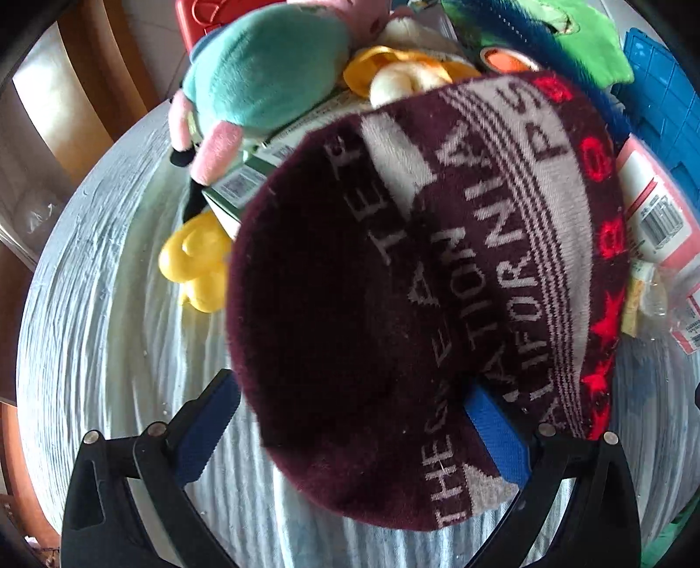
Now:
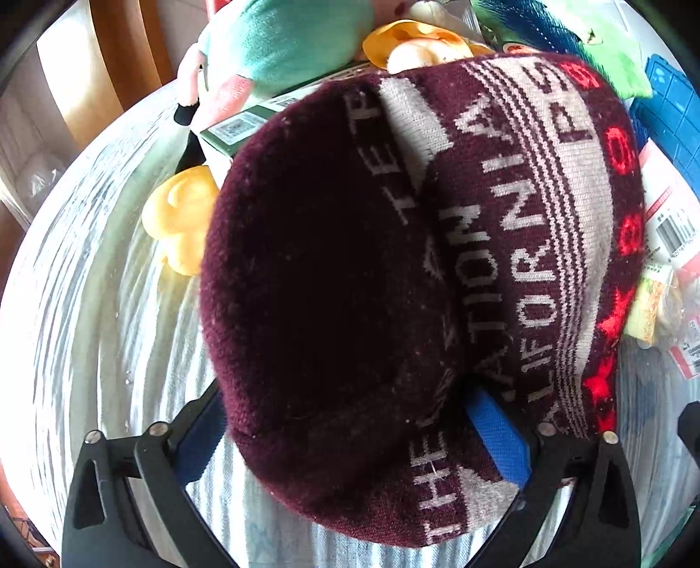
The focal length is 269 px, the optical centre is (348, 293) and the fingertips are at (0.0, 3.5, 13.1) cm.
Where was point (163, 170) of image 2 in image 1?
[166, 206]
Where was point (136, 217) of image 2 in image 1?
[147, 256]
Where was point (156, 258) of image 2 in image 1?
[174, 296]
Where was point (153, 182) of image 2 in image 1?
[157, 219]
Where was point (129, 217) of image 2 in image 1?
[140, 256]
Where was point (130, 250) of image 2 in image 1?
[147, 290]
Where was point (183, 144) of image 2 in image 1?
[182, 182]
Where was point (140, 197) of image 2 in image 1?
[147, 235]
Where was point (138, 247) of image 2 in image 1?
[154, 287]
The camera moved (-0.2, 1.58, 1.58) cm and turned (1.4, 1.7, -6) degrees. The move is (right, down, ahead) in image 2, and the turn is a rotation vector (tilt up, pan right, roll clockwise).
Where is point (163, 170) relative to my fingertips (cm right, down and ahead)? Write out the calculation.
In image 1: (166, 206)
Lens distortion: too large to triangulate
Depth by eye ≈ 18.3 cm
Right of the camera ≈ -16.8 cm
Down from the camera ≈ -11.2 cm
From the fingertips = (right, down, depth) − fingertips = (-16.8, -11.2, 18.3) − (0.0, 3.5, 13.1) = (-16.8, -14.7, 5.2) cm
If I closed now, would that point be between the fingertips? no
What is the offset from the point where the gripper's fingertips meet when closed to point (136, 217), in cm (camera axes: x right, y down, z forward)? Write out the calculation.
In image 1: (147, 256)
Lens distortion: too large to triangulate
Depth by eye ≈ 15.4 cm
Right of the camera ≈ -16.4 cm
Down from the camera ≈ -5.9 cm
From the fingertips = (right, down, depth) − fingertips = (-16.4, -5.9, 15.4) − (0.0, 3.5, 13.1) = (-16.4, -9.4, 2.3) cm
If I closed now, would that point be between the fingertips? no
